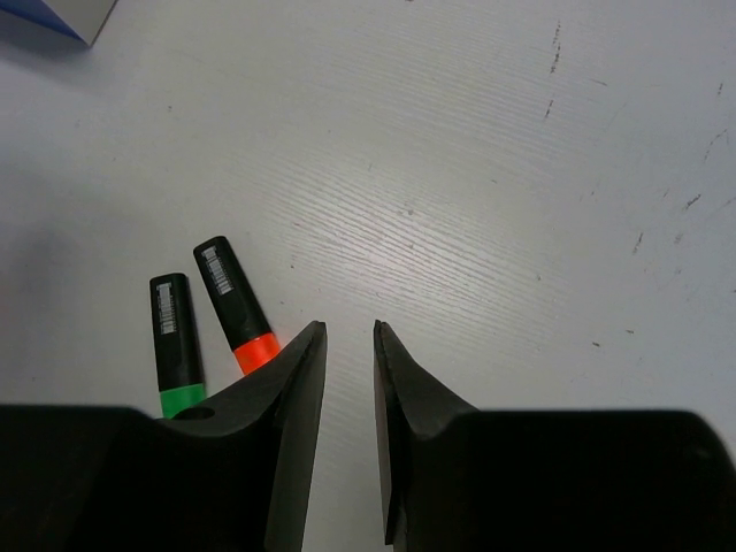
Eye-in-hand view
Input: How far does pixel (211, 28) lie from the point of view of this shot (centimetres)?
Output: I'd estimate 32.8 centimetres.
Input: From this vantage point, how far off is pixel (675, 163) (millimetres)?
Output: 284 millimetres, roughly.
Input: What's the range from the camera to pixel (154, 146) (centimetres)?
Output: 31.7 centimetres or so.
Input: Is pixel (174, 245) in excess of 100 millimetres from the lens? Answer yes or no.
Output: yes
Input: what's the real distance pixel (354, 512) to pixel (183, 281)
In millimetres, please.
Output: 180 millimetres or so.
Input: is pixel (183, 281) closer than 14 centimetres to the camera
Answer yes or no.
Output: no
